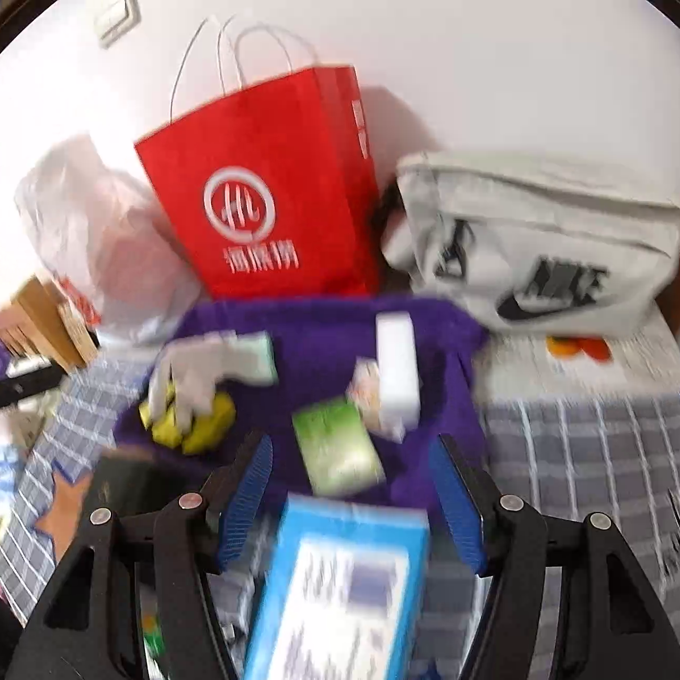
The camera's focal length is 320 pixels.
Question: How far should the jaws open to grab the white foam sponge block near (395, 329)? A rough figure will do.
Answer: 3 cm.

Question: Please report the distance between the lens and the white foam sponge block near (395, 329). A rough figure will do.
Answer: 26 cm.

